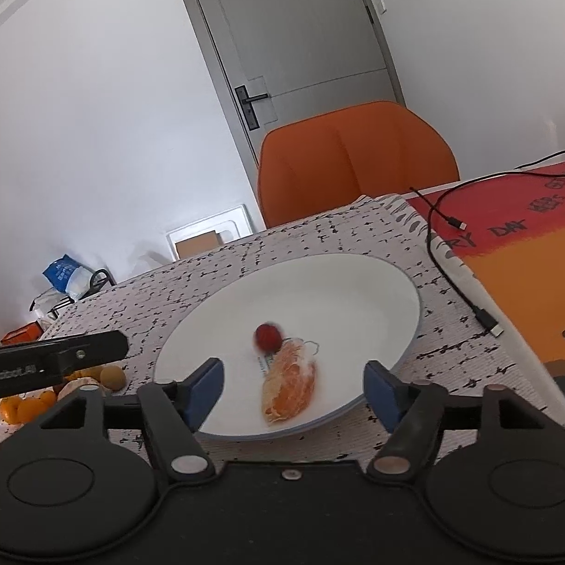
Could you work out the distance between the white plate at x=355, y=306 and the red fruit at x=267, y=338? 76 millimetres
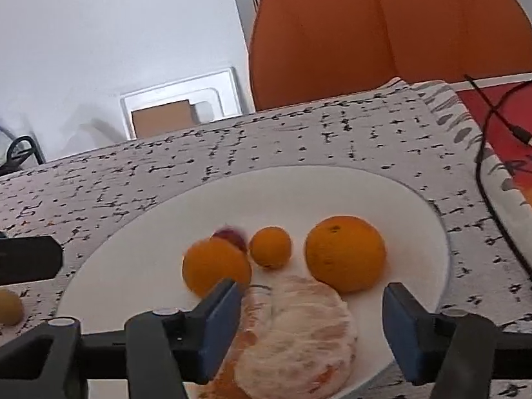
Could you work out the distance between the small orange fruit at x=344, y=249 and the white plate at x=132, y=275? 133 millimetres
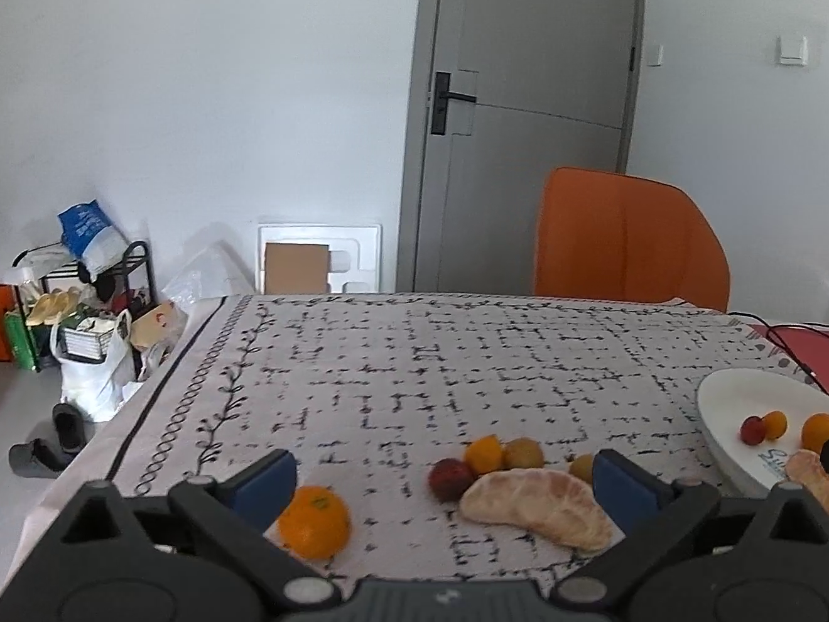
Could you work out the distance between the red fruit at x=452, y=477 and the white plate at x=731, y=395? 268 millimetres
